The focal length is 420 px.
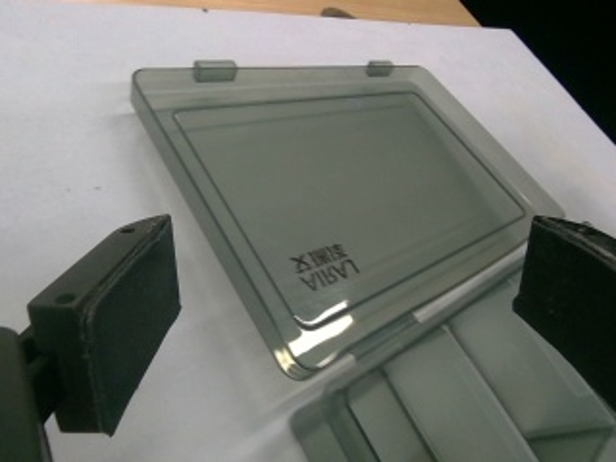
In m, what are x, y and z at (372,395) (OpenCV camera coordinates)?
(0.025, 0.064, 0.162)

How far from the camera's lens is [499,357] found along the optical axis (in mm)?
182

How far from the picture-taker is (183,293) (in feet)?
0.496

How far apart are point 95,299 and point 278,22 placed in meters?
0.254

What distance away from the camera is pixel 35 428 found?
48 mm

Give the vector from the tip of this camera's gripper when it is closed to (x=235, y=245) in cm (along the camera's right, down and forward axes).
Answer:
(-3.8, -0.2, 5.3)

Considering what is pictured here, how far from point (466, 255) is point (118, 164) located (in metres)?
0.179

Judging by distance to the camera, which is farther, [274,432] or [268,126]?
[268,126]

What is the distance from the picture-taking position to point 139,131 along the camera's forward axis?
0.179 metres

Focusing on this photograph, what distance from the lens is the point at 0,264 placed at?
0.424 feet

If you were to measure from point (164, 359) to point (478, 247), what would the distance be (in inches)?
7.05

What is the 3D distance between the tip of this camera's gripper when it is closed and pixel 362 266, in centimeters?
8.2

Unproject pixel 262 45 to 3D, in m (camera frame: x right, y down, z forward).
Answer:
(-0.027, -0.112, 0.252)

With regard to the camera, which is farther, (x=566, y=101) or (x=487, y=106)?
(x=566, y=101)

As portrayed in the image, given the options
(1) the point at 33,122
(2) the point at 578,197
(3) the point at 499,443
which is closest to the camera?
(3) the point at 499,443

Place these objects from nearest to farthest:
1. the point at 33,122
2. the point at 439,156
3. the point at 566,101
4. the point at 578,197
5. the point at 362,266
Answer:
1. the point at 33,122
2. the point at 362,266
3. the point at 439,156
4. the point at 578,197
5. the point at 566,101

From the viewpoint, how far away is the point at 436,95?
0.318 meters

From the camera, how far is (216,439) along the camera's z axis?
13.1 centimetres

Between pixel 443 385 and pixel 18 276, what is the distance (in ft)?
0.478

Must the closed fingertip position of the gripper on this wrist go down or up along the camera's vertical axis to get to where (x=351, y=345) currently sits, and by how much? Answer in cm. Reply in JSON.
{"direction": "down", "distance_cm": 3.9}

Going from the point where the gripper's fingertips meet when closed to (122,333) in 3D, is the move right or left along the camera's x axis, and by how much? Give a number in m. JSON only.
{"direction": "left", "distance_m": 0.043}

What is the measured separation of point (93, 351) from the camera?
6.6cm

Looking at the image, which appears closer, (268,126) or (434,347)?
(434,347)

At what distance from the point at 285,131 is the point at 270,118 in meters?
0.011

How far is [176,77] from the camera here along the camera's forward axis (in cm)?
20.2

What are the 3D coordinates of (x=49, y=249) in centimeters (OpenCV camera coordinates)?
(-8.6, 0.6, 13.8)

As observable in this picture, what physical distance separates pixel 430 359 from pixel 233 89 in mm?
159
